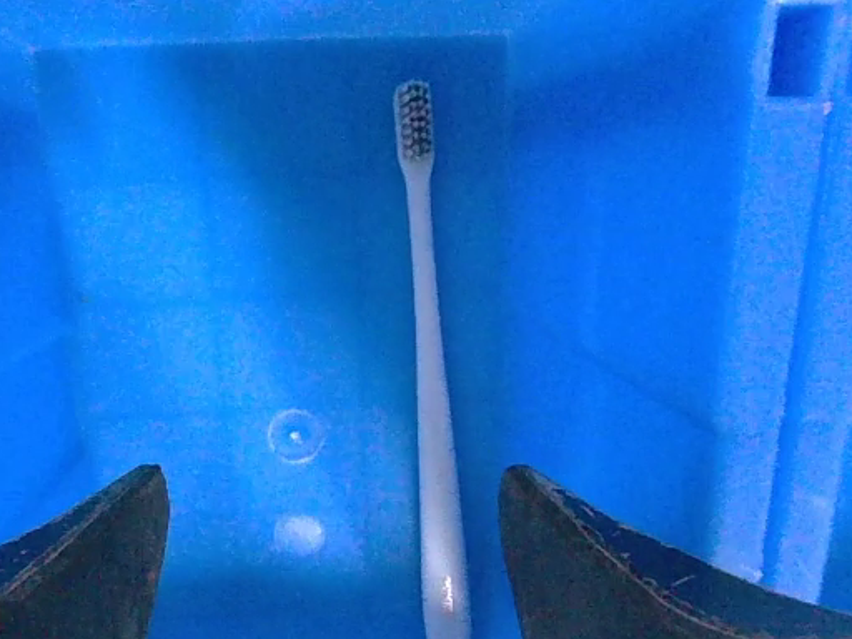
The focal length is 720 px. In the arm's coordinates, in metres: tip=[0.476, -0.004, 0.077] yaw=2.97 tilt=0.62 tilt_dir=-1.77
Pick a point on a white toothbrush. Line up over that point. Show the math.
White toothbrush: pixel (443, 536)
Spot straight below the gripper: (328, 396)
Gap right in the picture ≈ 0.036 m
Gap up in the picture ≈ -0.045 m
Picture right, in the arm's axes = (cos(yaw), sin(yaw)) = (cos(2.97), sin(2.97)) = (-0.985, 0.171)
Picture up, in the arm's axes = (-sin(yaw), cos(yaw)) = (-0.171, -0.985)
Move = gap right × picture right + gap up × picture up = 0.036 × (-0.985, 0.171) + (-0.045) × (-0.171, -0.985) = (-0.028, 0.050) m
New position = tip + move = (0.476, -0.004) + (-0.028, 0.050) = (0.448, 0.046) m
Distance to move = √((-0.028)² + 0.050²) = 0.057 m
Lined up already (within 0.02 m)? 0.057 ≥ 0.02, so no
